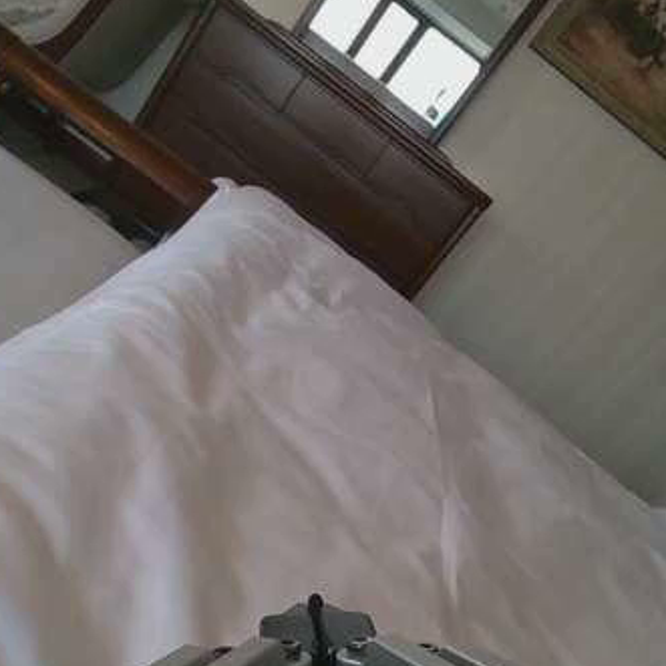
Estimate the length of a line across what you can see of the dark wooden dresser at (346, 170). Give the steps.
Actual size ≈ 113.3 cm
Opposite edges: (177, 56), (454, 244)
Apparent size = √((454 - 177)² + (244 - 56)²) = 335 px
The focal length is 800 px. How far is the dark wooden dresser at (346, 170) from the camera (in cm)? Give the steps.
Distance = focal length × actual size / apparent size = 800 × 113.3 / 335 = 270.6 cm
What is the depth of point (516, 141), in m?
3.067
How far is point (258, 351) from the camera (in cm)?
70.2
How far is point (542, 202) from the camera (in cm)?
313.7
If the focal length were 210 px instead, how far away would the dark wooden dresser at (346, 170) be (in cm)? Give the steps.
Distance = focal length × actual size / apparent size = 210 × 113.3 / 335 = 71.0 cm
